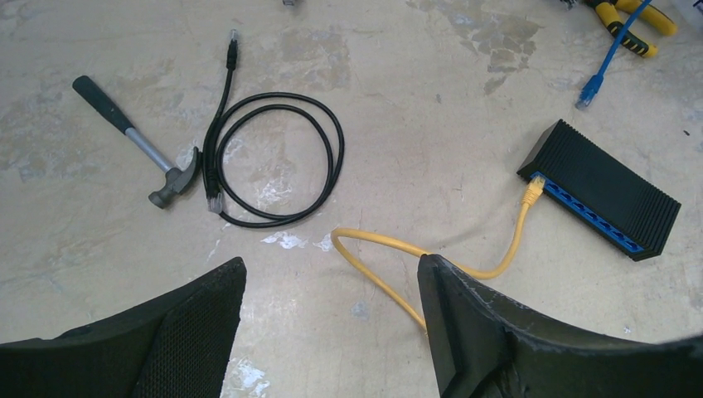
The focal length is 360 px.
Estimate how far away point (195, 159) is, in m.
0.336
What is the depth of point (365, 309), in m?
0.326
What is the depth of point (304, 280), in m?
0.330
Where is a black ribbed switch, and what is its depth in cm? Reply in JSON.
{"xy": [621, 205], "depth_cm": 33.5}
